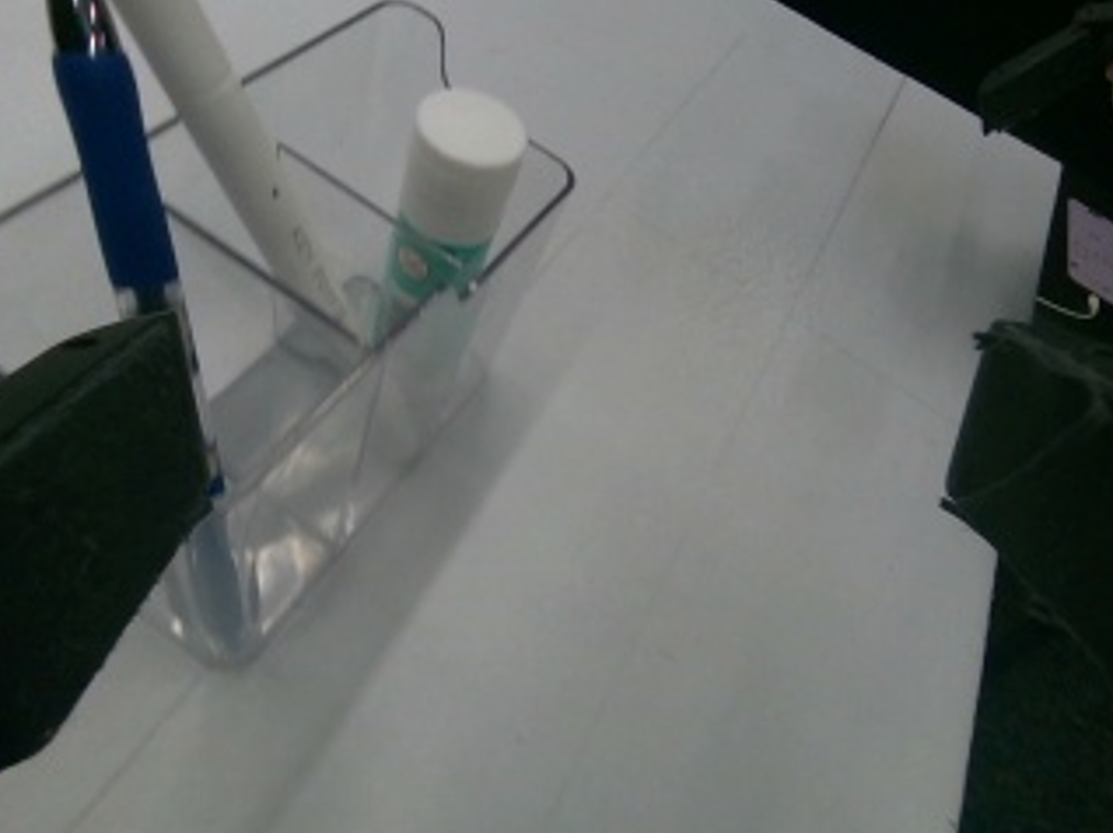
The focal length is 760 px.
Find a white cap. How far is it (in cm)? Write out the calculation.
Location: (470, 141)
Opposite edges: (435, 239), (482, 96)
Size in the image = sqrt((482 - 435)^2 + (239 - 96)^2) = 151 px
Physical size ≈ 3.4 cm
Depth = focal length * physical size / size in the image = 760 * 3.4 / 151 = 17.1 cm
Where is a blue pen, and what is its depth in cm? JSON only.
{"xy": [96, 71], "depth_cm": 11.6}
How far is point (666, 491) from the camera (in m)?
0.25
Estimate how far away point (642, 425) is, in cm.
26.6
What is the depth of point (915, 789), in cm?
22.5
